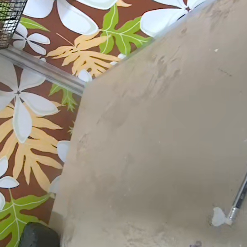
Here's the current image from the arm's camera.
### What's the distance to point (5, 218) from the camera position in mm? Reply in plain English.
Point (5, 218) sits 774 mm from the camera.

### Please estimate how far point (5, 218) lies from point (102, 130). I need it in mm. Reply in plain English.
distance from point (5, 218) to point (102, 130) is roughly 388 mm

### Check which of point (121, 39) and point (132, 240) is farther from the camera. Reply in plain English.
Of point (121, 39) and point (132, 240), the one sitting further away is point (121, 39).

### Which of point (178, 147) and point (102, 130) is the camera farther from? Reply in plain English.
Of point (178, 147) and point (102, 130), the one with the larger depth is point (102, 130).

### At what distance from the camera does point (179, 183) appear in mm? Reply in plain English.
Along the camera's viewing axis, point (179, 183) is 416 mm out.

### How far does the camera sit from point (164, 211) in mm? Reply in plain English.
Seen from the camera, point (164, 211) lies at a depth of 421 mm.

### Any idea how far point (164, 211) is from point (132, 240) in mm? Reply in plain English.
Going straight from point (164, 211) to point (132, 240) covers 82 mm.

